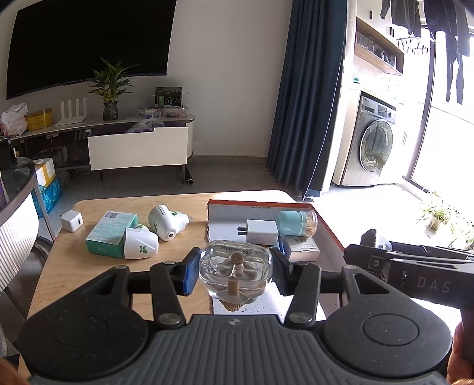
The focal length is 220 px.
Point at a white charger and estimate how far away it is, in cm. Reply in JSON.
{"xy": [262, 231], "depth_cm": 34.6}
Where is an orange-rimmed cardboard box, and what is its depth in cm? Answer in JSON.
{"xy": [261, 205], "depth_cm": 45.9}
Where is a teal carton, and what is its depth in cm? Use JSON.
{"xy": [111, 232], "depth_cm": 33.6}
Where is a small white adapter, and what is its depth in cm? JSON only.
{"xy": [72, 221], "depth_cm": 35.2}
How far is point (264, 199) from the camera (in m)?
0.575
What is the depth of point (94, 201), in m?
0.470
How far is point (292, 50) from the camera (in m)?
1.317
